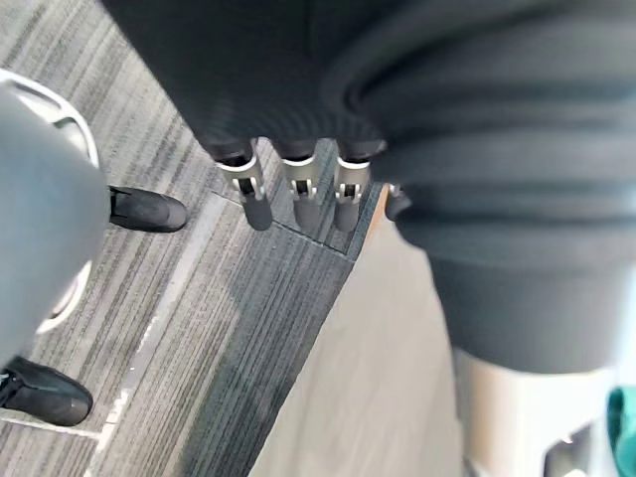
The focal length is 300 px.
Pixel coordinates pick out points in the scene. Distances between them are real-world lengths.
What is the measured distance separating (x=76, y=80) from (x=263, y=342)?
0.518 meters

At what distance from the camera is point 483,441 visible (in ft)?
0.226

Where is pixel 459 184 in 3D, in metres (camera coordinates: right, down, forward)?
(0.023, -0.011, 0.053)

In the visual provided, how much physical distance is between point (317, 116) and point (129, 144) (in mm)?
532

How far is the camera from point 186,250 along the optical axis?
0.515 meters

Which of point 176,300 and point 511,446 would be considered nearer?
point 511,446

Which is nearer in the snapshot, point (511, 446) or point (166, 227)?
point (511, 446)

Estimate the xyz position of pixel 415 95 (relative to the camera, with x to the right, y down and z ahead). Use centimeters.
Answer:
(1.5, -2.6, 5.2)

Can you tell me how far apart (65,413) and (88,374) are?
59mm

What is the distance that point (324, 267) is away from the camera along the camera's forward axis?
1.969ft

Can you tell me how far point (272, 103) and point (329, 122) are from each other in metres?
0.014

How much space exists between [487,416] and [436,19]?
0.077 metres

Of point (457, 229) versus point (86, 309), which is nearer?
point (457, 229)

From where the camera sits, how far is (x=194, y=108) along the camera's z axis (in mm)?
79

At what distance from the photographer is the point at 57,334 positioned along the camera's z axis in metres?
0.463

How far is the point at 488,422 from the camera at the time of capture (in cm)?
6.7

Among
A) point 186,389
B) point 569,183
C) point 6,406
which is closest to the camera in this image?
point 569,183

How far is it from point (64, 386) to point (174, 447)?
0.203 metres

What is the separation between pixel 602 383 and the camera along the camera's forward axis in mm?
57

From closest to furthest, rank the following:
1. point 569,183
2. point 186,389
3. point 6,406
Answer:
point 569,183
point 6,406
point 186,389

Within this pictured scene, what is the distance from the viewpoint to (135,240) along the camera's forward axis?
49.0 cm

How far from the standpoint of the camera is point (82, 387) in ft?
1.554

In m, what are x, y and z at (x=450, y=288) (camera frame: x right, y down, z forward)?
(0.026, 0.009, 0.064)
